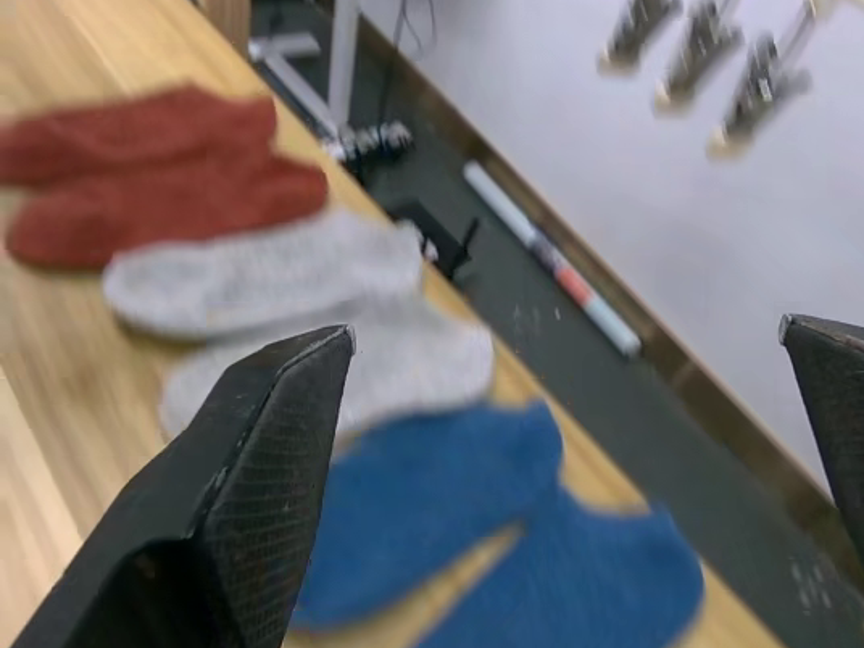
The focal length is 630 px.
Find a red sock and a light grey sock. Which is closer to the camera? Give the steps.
Red sock: at (163, 126), depth ≈ 49.8 cm
Light grey sock: at (228, 284), depth ≈ 39.7 cm
Compare the depths: 39.7 < 49.8
Answer: light grey sock
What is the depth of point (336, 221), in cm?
47.7
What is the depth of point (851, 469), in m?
0.085
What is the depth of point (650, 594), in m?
0.325
